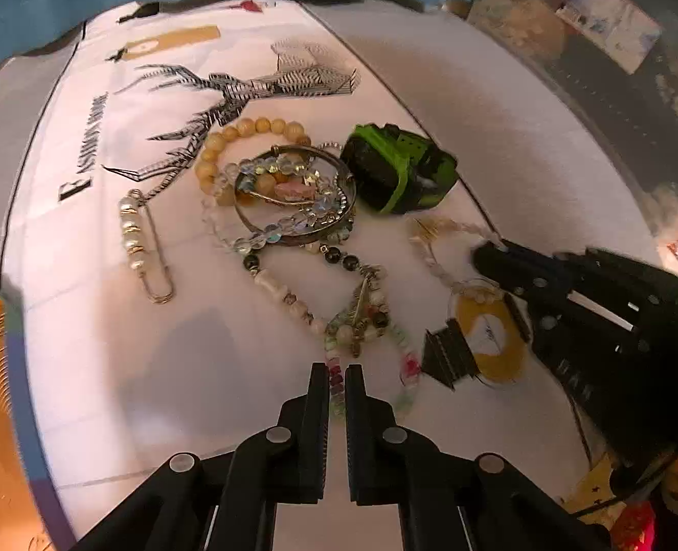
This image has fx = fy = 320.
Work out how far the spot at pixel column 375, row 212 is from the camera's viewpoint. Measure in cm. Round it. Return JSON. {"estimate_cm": 17}
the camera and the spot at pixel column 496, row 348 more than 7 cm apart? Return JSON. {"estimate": true}
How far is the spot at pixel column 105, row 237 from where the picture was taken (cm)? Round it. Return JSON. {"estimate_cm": 14}
